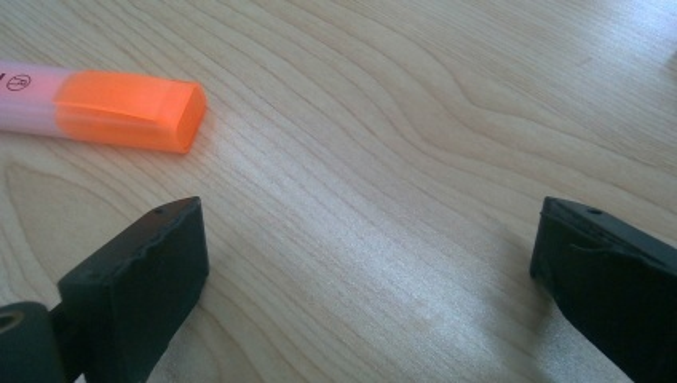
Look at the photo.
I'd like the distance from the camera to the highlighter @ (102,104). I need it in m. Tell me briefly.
Relative to the camera, the highlighter @ (102,104) sits at a depth of 0.107m.
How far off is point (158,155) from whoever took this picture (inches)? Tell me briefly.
From where the picture was taken, point (158,155) is about 4.5in away.
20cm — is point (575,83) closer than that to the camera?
Yes
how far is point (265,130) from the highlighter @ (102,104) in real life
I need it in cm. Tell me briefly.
The highlighter @ (102,104) and point (265,130) sit about 5.0cm from each other.
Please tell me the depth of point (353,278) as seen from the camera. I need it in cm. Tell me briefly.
Point (353,278) lies at roughly 9.6cm from the camera.
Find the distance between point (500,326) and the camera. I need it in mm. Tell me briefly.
Point (500,326) appears at a camera distance of 90mm.
